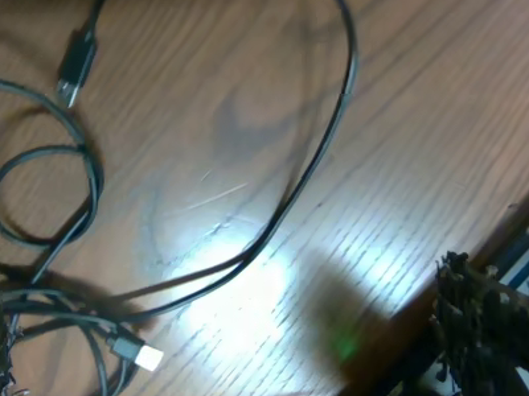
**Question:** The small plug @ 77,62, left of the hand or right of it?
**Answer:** Hmm, left.

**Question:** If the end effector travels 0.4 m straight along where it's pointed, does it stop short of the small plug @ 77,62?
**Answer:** no

